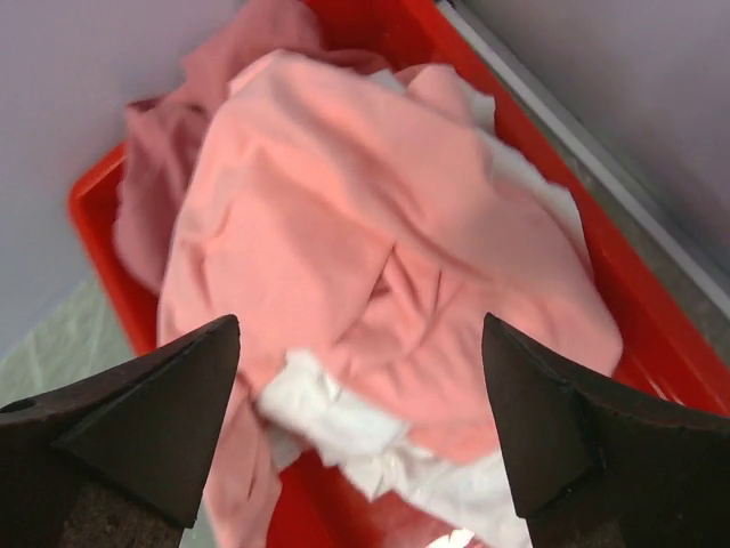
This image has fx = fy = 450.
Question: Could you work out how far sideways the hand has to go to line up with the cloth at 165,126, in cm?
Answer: 13.3 centimetres left

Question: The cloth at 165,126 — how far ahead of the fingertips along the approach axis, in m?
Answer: ~0.178 metres

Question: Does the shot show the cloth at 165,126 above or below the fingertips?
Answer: above

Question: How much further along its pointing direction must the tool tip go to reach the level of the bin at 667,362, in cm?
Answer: ~3.4 centimetres

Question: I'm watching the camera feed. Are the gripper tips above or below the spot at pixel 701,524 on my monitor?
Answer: above

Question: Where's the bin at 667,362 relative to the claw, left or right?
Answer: right

